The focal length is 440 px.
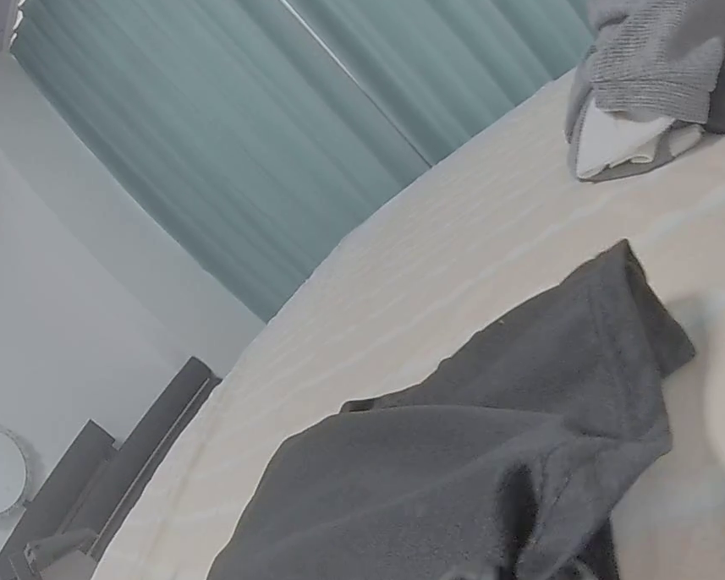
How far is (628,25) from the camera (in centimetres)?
22.8

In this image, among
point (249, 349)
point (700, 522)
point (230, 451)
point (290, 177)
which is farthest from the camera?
point (290, 177)

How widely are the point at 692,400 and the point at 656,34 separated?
237mm

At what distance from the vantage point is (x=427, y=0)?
1.388m

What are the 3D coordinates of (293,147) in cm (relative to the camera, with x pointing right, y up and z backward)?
(-32.2, 63.0, -199.7)

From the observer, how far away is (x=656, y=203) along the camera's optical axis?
0.714ft

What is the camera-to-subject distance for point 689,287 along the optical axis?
0.493 ft

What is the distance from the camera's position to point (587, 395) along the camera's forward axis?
0.124 metres

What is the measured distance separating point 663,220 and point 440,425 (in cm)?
16.3

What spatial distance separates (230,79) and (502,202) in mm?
1852

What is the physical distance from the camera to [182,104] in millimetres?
2137

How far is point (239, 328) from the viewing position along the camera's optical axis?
2803mm

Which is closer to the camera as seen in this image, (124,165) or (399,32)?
(399,32)

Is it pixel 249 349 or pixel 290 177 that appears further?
pixel 290 177

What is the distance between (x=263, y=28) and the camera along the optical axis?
171.2cm

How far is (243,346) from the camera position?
2.775 m

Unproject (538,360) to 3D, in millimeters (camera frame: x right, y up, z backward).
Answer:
(62, -25, -146)

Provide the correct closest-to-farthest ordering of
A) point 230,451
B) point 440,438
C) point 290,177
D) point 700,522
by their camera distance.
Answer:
point 700,522
point 440,438
point 230,451
point 290,177

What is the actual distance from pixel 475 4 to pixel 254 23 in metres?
0.908

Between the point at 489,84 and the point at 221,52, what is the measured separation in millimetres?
1183

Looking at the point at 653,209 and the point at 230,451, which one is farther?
the point at 230,451

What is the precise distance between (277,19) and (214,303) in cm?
166.6

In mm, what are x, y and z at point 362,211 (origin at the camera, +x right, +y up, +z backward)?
(-6, 355, -2048)
